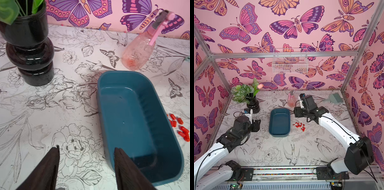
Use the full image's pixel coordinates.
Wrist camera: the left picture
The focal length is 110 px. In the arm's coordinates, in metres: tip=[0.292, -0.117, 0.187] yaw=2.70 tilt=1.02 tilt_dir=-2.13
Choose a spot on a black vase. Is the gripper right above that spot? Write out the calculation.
Black vase: at (29, 54)
Where the gripper would land: (73, 158)
Offset right in the image ≈ -0.108 m
Offset up in the image ≈ 0.172 m
Image right, in the arm's axes = (cos(yaw), sin(yaw)) = (cos(2.70), sin(2.70)) = (-0.904, 0.427)
Image up, in the arm's axes = (-sin(yaw), cos(yaw)) = (-0.427, -0.904)
Move = offset right × image right + offset up × image up = -0.108 × (-0.904, 0.427) + 0.172 × (-0.427, -0.904) = (0.024, -0.202) m
Target = tip + move = (0.292, -0.117) + (0.024, -0.202) = (0.316, -0.319) m
Length of the move = √(0.024² + (-0.202)²) = 0.203 m
Lined up (within 0.02 m)? 0.203 ≥ 0.02, so no
